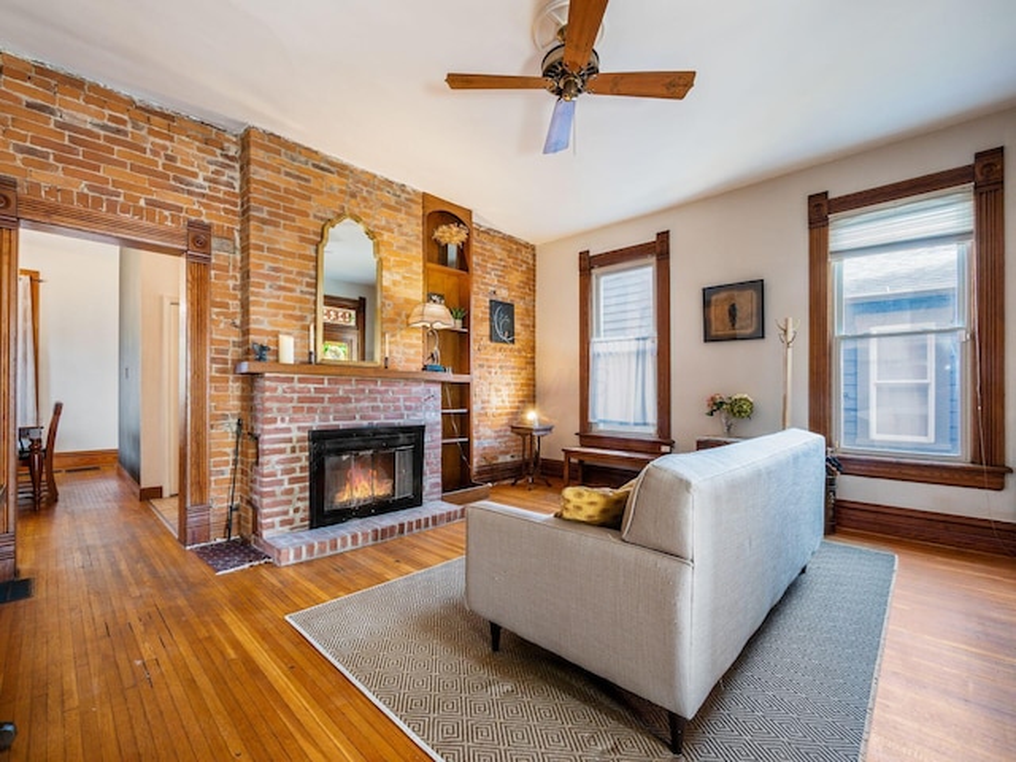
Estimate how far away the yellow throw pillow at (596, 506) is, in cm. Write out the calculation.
Edge pixels: (556, 516), (637, 480)
Real size ≈ 33.6 cm
Size in the image = √((637 − 556)² + (516 − 480)²) = 89 px
Focal length ≈ 450 px
Depth = focal length × real size ÷ size in the image = 450 × 33.6 ÷ 89 = 169.9 cm
